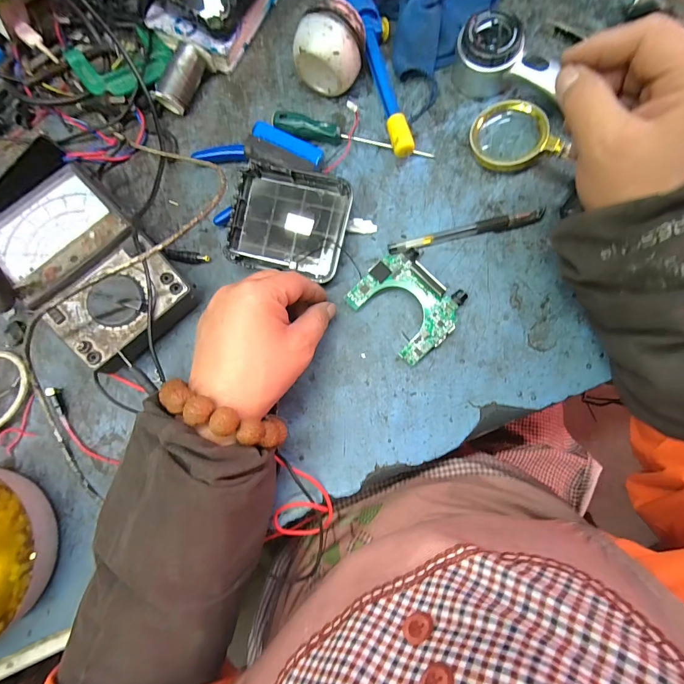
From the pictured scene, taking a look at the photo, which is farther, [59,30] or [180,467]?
[59,30]

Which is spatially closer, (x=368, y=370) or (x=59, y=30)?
(x=368, y=370)

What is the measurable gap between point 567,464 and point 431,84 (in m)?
0.503

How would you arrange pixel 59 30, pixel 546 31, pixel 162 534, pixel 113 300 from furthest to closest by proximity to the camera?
pixel 59 30
pixel 546 31
pixel 113 300
pixel 162 534

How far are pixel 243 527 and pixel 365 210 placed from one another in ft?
0.961

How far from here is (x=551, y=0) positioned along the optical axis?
37.3 centimetres

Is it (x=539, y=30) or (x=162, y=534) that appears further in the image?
(x=539, y=30)

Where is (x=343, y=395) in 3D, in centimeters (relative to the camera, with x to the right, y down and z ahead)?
(0.3, 5.0, 32.7)

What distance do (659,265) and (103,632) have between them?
436 mm

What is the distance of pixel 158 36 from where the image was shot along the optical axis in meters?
0.401

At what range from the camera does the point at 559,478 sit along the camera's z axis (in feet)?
1.564

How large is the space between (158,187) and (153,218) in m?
0.032

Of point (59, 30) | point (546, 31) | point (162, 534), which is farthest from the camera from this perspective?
point (59, 30)

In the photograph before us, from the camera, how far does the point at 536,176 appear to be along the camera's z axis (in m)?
0.339

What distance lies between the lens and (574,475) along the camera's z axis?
48.0cm

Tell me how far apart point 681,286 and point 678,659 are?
0.205 m

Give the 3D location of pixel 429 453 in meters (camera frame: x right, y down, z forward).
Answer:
(0.077, 0.098, 0.305)

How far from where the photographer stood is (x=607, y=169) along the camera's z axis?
0.217 metres

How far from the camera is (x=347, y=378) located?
33.0cm

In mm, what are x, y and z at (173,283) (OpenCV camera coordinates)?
(-148, -51, 327)

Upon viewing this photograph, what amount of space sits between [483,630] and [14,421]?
1.419 ft

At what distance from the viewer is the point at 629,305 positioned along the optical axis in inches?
9.64

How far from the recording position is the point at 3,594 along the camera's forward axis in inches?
11.14
